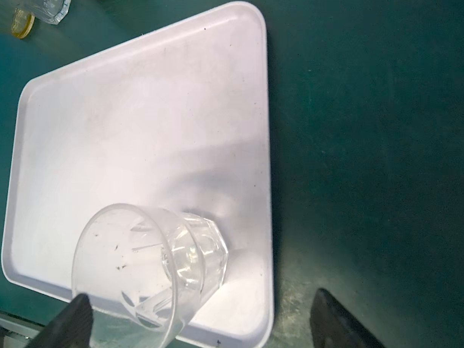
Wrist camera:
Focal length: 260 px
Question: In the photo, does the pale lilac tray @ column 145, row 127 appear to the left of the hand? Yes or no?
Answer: Yes.

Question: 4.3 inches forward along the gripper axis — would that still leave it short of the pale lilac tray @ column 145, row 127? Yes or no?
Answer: Yes.

